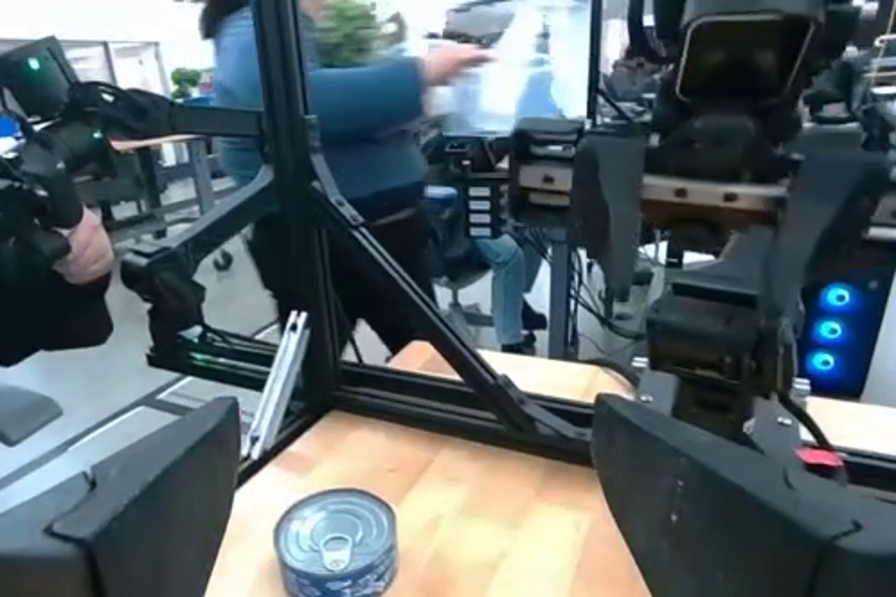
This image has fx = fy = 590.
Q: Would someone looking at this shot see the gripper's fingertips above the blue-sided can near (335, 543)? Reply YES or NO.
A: YES.
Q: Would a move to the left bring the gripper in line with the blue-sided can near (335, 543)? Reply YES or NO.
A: YES
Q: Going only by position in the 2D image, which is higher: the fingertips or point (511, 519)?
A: The fingertips are higher in the 2D image.
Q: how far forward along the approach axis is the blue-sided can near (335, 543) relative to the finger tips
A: Something like 21.6 centimetres.
